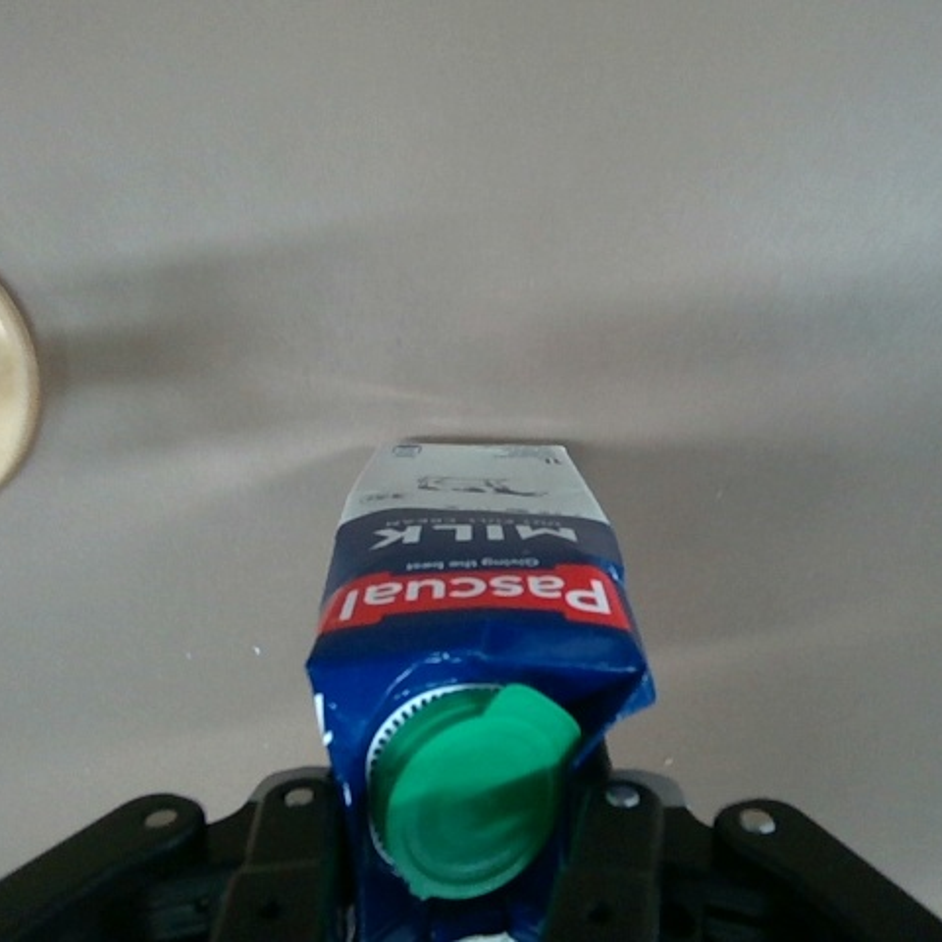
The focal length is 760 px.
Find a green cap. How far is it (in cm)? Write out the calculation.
Position in the image: (468, 776)
Opposite edges: (394, 865), (554, 705)
Size in the image = √((554 - 394)² + (865 - 705)²) = 226 px
Physical size ≈ 3.5 cm
Distance = focal length · physical size / size in the image = 760 · 3.5 / 226 = 11.8 cm
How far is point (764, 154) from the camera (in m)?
0.309
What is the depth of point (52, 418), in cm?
31.2
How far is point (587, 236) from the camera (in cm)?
31.1
